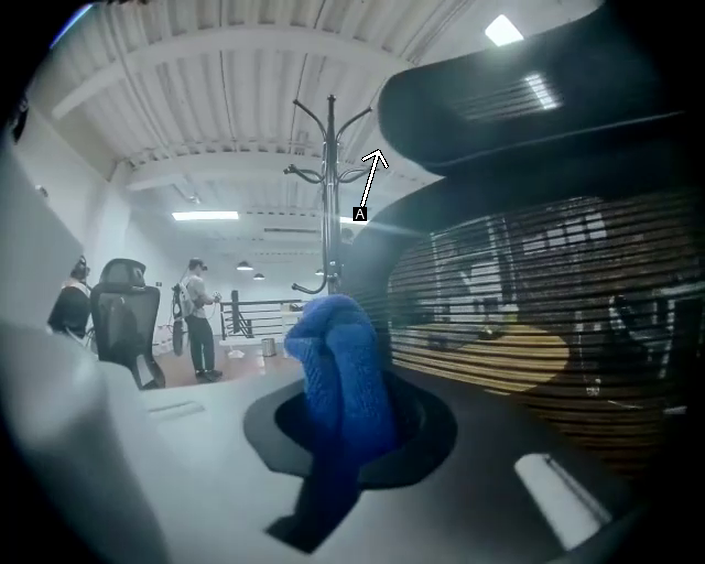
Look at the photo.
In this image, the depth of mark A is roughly 7 ft.
